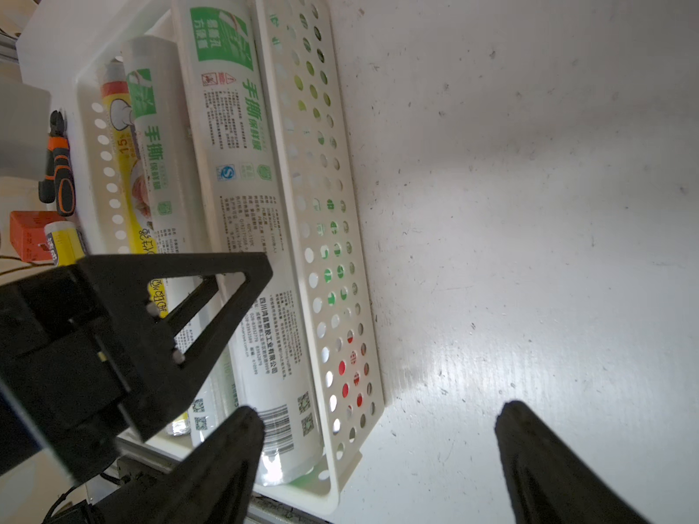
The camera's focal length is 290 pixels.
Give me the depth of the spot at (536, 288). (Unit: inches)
7.0in
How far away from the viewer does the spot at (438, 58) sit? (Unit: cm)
19.1cm
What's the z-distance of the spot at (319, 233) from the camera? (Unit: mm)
189mm
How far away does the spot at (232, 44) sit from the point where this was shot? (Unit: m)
0.180m
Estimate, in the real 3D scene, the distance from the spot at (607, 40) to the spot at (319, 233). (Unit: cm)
18.7cm
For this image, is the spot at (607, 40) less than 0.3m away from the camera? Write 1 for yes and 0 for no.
1
